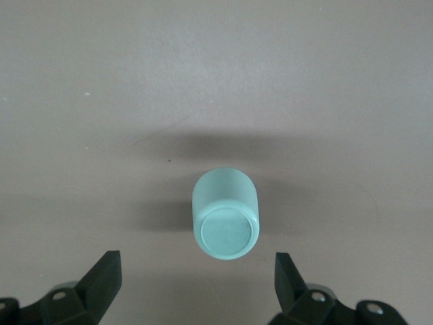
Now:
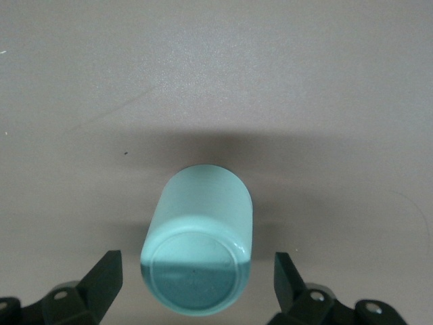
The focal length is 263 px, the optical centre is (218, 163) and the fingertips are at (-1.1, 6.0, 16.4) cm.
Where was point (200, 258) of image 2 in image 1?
[230, 223]
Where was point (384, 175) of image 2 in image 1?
[347, 171]
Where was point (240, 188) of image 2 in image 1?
[249, 183]
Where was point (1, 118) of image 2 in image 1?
[82, 137]
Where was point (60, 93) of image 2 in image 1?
[125, 120]
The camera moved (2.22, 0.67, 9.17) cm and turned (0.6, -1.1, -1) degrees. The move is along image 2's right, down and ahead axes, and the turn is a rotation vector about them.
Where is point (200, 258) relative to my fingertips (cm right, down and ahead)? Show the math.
Match in image 1: (230, 223)
Lens distortion: small
Without the rotation = (230, 223) rotated by (-0.6, 1.1, 1) degrees = (234, 226)
Parallax in x = 234 − 200 = 34 px
Pixels from centre = 234 − 218 = 16 px
Depth = (focal length × move right − pixels from centre × move ahead) / parallax = (263 × 2.22 − 16 × 9.17) / 34 = (583.86 − 146.72) / 34 = 437.14 / 34 = 12.9 cm
Right of the camera = (x − centre x) × depth / focal length = (200 − 218) × 12.9 / 263 = -0.9 cm
Down from the camera = (y − centre y) × depth / focal length = (258 − 163) × 12.9 / 263 = 4.7 cm
From the fingertips = (right, down, depth) − fingertips = (-0.9, 4.7, 12.9) − (-1.1, 6.0, 16.4) = (0.2, -1.3, -3.5) cm
If I closed now, would that point be between the fingertips? maybe
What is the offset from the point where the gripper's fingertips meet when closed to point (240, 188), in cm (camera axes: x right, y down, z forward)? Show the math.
Match in image 1: (249, 183)
Lens distortion: small
Without the rotation = (249, 183) rotated by (-0.6, 1.1, 1) degrees = (254, 186)
Parallax in x = 254 − 240 = 14 px
Pixels from centre = 254 − 218 = 36 px
Depth = (focal length × move right − pixels from centre × move ahead) / parallax = (263 × 2.22 − 36 × 9.17) / 14 = (583.86 − 330.12) / 14 = 253.74 / 14 = 18.1 cm
Right of the camera = (x − centre x) × depth / focal length = (240 − 218) × 18.1 / 263 = 1.5 cm
Down from the camera = (y − centre y) × depth / focal length = (188 − 163) × 18.1 / 263 = 1.7 cm
From the fingertips = (right, down, depth) − fingertips = (1.5, 1.7, 18.1) − (-1.1, 6.0, 16.4) = (2.6, -4.3, 1.7) cm
If I closed now, would that point be between the fingertips? no
